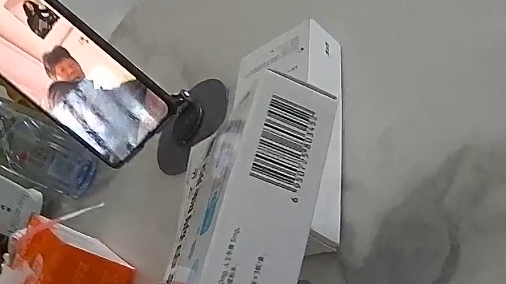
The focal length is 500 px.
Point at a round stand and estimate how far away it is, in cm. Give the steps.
Pixel: (202, 108)
Edges: (170, 174), (215, 80)
Size in the image = √((215 − 170)² + (174 − 80)²) = 104 px
True size ≈ 8.7 cm
Depth = focal length × true size ÷ size in the image = 500 × 8.7 ÷ 104 = 41.8 cm
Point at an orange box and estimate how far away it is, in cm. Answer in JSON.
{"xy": [77, 279], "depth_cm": 34.6}
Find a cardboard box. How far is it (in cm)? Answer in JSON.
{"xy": [232, 273], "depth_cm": 12.2}
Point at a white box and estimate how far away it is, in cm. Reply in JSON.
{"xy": [306, 54], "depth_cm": 27.8}
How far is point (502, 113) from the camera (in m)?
0.202
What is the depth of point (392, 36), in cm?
27.6
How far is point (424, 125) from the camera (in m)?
0.234
